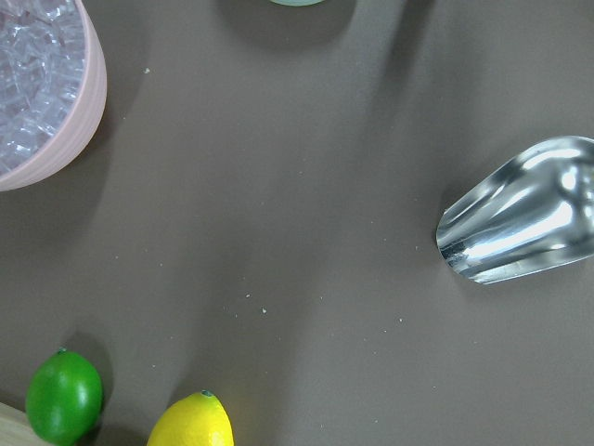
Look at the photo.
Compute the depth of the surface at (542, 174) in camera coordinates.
About 35 cm from the camera.
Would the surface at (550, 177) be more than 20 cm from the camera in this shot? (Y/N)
Y.
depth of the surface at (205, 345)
The depth is 37 cm.
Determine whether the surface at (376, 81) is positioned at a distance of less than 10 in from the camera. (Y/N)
N.
